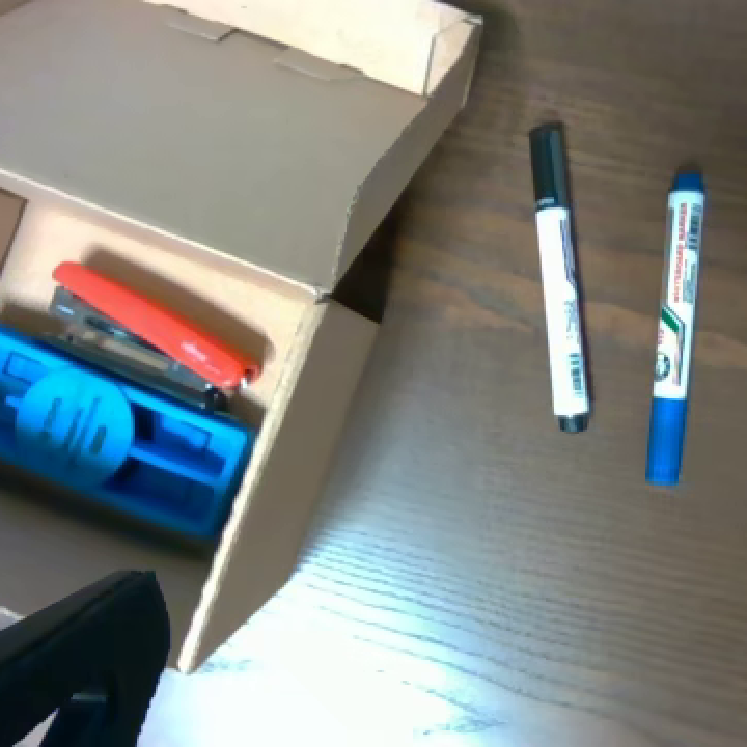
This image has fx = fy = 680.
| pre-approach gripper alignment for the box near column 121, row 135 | left by 13 cm / up by 5 cm |
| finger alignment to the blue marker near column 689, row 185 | right by 10 cm / up by 2 cm |
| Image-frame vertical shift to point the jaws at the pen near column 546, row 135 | up |
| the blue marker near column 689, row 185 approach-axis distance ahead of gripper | 24 cm |
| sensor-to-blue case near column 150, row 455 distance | 30 cm |
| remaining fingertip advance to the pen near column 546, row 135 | 25 cm |
